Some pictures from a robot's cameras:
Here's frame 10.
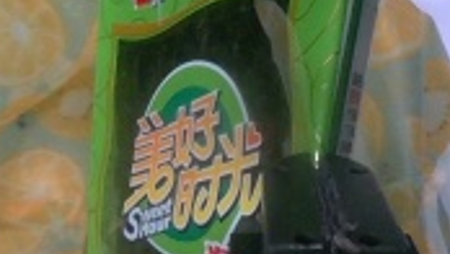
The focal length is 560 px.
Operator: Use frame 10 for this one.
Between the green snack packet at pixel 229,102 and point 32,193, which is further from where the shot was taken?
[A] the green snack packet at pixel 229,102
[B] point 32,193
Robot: [B]
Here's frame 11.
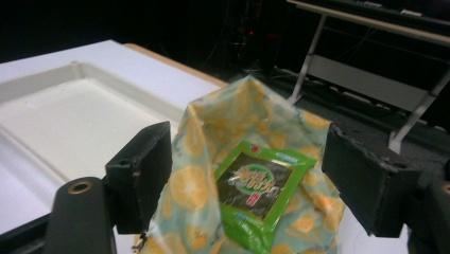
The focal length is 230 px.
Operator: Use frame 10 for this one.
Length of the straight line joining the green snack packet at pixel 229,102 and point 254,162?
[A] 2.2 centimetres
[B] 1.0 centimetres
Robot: [A]
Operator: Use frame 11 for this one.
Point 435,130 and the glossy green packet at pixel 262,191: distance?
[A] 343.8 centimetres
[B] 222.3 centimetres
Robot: [B]
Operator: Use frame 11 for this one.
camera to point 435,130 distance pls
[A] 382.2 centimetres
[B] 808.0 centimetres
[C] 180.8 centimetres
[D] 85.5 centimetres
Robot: [C]
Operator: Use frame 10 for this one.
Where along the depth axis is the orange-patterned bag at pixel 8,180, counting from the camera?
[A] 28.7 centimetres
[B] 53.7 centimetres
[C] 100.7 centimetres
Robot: [A]
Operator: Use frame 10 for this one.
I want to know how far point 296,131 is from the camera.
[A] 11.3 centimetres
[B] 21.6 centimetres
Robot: [A]
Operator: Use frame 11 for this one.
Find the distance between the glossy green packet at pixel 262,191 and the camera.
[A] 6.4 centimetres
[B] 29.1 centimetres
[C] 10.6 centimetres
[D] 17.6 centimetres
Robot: [B]
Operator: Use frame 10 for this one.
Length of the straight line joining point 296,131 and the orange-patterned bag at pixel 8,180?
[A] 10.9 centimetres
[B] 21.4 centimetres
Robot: [B]
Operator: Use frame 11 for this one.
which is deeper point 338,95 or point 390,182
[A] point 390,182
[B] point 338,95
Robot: [B]
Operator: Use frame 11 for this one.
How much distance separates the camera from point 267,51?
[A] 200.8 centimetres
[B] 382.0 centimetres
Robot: [A]
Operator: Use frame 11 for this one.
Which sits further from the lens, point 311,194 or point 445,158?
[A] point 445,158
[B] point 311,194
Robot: [A]
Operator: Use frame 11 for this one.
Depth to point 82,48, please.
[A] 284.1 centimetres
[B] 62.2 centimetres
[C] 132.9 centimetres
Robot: [B]
